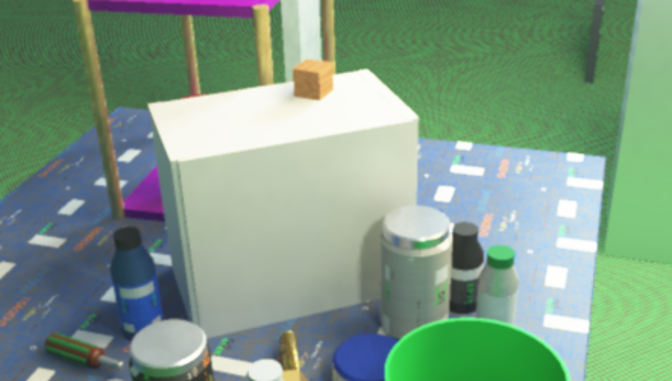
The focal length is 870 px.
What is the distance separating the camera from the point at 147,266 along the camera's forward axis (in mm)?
973

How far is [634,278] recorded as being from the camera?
2.447 m

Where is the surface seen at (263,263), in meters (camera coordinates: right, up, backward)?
(-0.084, -0.084, -0.990)

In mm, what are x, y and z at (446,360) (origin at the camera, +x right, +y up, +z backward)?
(115, -177, -898)

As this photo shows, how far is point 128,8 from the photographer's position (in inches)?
43.23

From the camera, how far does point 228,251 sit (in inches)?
38.06

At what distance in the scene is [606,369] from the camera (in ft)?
6.942

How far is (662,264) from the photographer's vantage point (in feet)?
8.211

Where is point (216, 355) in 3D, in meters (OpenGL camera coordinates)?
(-0.137, -0.189, -0.983)

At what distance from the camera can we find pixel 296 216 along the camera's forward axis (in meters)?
0.976

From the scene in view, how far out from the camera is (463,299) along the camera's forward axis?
1029 millimetres

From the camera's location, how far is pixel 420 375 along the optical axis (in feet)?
2.929
